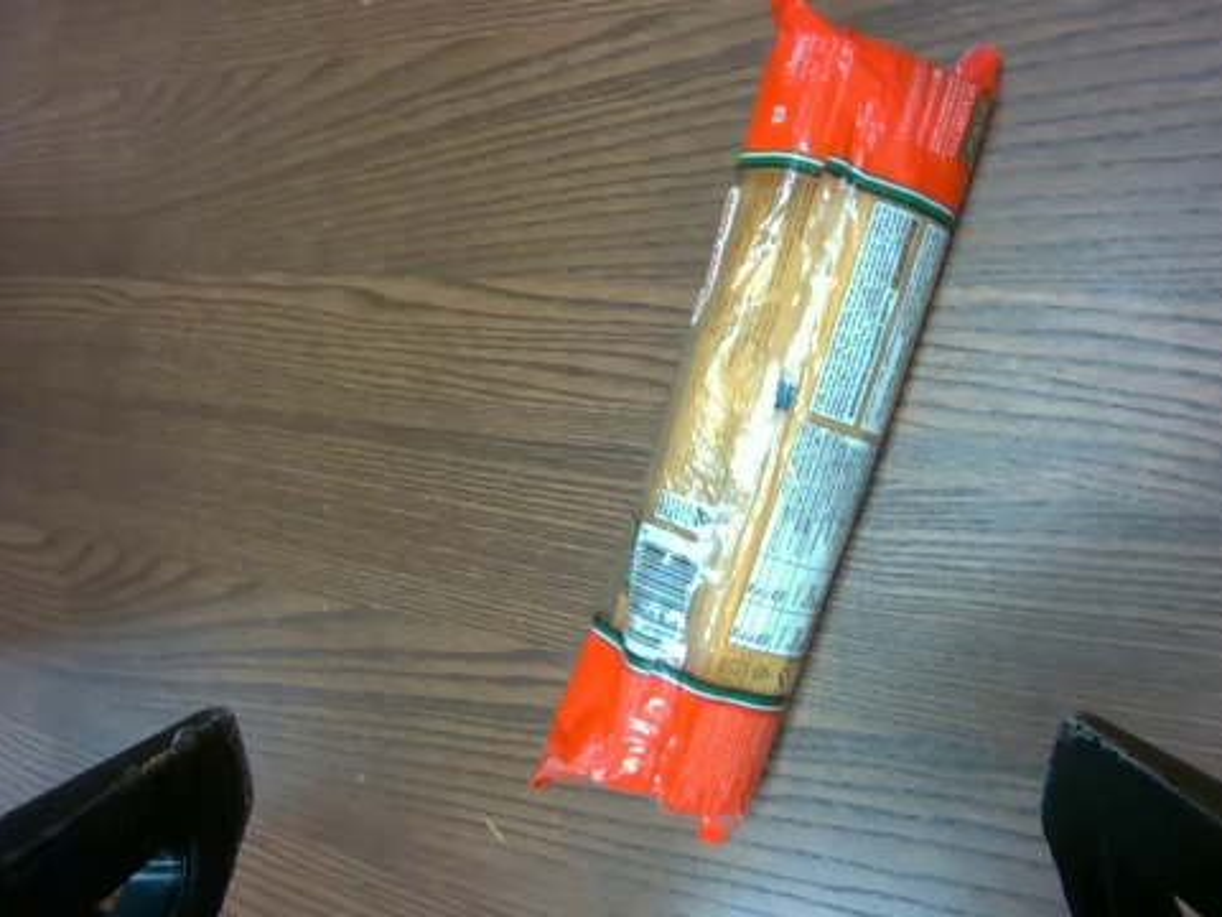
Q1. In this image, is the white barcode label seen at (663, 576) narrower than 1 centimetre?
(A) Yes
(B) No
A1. (B) No

